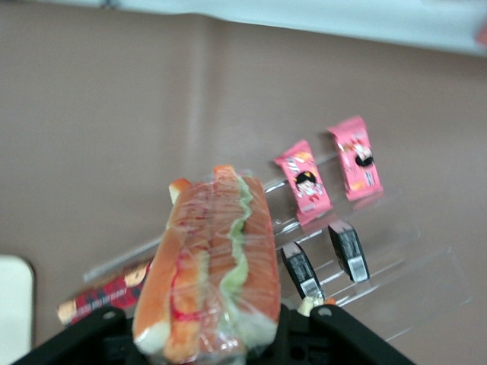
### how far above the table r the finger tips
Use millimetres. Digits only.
364

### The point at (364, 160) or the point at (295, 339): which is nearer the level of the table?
point at (364, 160)

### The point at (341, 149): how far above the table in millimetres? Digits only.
66

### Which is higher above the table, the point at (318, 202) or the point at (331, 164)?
point at (318, 202)

